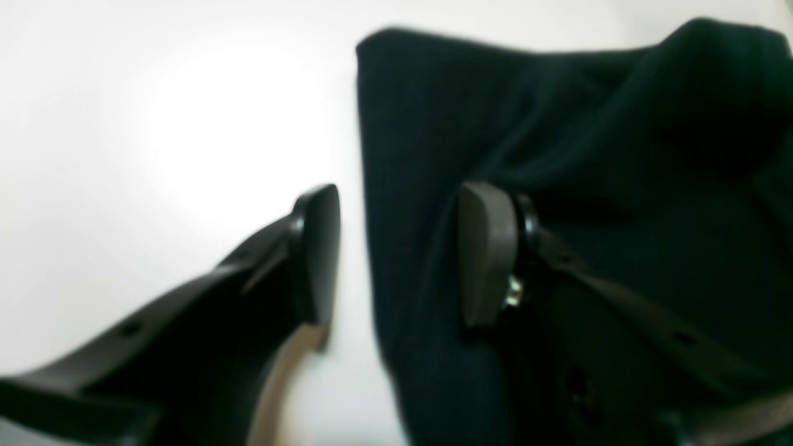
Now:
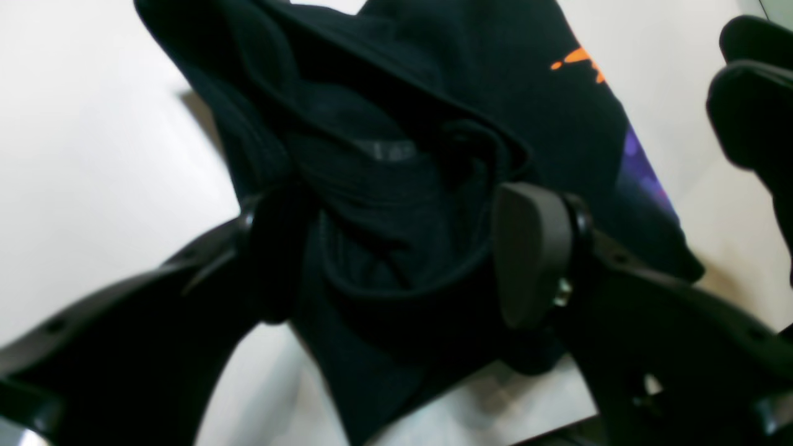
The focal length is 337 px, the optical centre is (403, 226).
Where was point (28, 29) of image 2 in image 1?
out of view
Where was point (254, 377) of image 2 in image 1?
out of view
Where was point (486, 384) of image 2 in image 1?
out of view
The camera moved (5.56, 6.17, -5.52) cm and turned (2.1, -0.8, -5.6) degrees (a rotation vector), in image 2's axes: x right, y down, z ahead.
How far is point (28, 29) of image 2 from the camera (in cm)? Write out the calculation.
Same point in image 1: out of view, so can't triangulate
Depth: about 15.9 cm
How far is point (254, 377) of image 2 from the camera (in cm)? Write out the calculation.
Same point in image 1: out of view, so can't triangulate
Depth: about 16.3 cm
